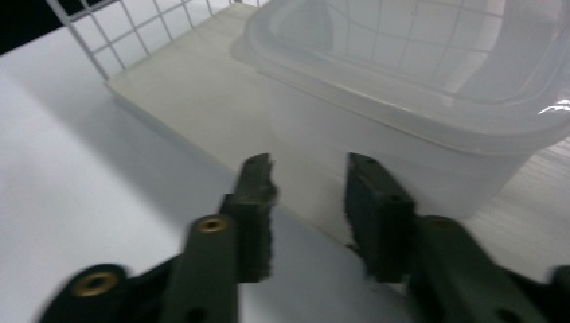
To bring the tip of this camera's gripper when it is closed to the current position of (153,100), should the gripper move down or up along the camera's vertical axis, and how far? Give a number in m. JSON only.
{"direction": "up", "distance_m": 0.050}

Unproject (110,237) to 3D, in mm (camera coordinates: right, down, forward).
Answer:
(-97, 43, 162)

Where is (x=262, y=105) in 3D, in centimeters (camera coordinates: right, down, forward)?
(-1.4, -3.6, 19.2)

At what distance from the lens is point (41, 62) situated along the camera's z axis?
0.937 ft

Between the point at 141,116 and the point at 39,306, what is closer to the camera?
the point at 39,306

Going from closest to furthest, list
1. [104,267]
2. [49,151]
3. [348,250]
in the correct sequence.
[104,267]
[348,250]
[49,151]

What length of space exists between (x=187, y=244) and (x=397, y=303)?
10.4 centimetres

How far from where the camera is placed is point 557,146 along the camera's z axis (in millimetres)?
146

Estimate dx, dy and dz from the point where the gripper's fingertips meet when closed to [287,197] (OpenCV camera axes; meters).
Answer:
(-0.008, 0.011, 0.035)

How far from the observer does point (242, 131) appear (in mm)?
179

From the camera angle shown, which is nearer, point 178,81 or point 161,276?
point 161,276

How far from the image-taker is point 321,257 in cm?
14.3

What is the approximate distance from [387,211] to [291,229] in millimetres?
87

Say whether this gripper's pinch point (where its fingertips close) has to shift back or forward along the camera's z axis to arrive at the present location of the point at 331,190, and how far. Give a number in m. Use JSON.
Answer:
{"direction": "forward", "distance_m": 0.034}

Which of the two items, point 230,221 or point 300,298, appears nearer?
point 230,221

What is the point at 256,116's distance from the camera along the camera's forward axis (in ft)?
0.61

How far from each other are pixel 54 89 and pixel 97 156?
109 mm

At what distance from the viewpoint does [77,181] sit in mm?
190

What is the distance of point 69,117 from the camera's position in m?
0.23

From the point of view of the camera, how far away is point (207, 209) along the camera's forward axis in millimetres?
167

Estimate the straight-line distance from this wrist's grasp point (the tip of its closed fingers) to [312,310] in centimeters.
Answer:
6.2

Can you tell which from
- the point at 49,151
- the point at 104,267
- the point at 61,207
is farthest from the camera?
the point at 49,151

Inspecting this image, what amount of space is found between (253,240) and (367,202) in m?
0.03

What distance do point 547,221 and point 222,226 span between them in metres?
0.14

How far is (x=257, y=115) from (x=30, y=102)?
210mm

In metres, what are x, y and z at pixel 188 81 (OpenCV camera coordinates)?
(-0.071, -0.059, 0.216)

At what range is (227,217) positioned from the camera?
74 mm
